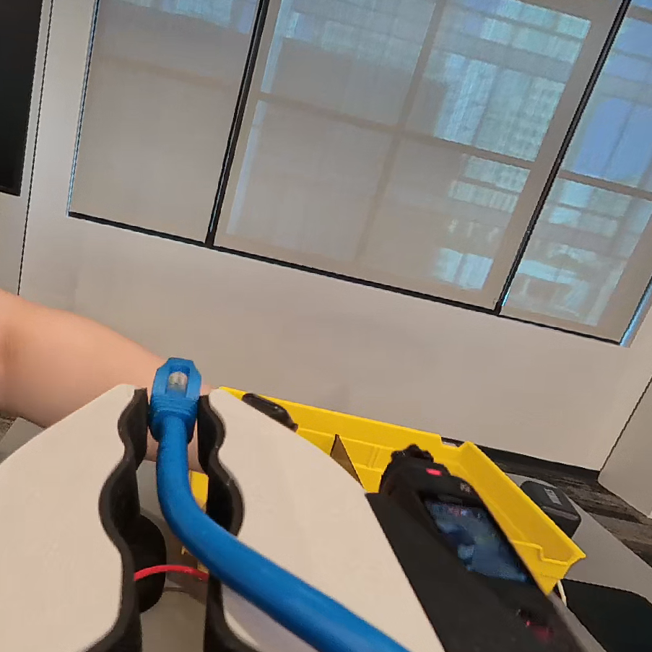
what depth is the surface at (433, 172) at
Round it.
3.2 meters

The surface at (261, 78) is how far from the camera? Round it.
2.9 meters

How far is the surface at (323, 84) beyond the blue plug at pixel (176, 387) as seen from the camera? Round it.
2.8 meters

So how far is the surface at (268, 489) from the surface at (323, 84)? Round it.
3.1 meters

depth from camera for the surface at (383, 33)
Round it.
3.0 meters

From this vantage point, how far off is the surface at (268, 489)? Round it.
0.1 meters

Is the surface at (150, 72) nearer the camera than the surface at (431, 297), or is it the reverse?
the surface at (150, 72)

